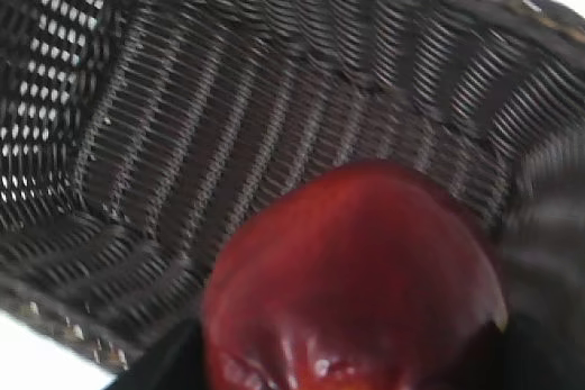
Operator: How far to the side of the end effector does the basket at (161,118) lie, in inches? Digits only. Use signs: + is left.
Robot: +4.2
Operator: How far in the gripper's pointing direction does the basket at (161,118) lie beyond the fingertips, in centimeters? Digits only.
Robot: 22.0
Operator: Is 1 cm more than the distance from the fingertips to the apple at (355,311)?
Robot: no
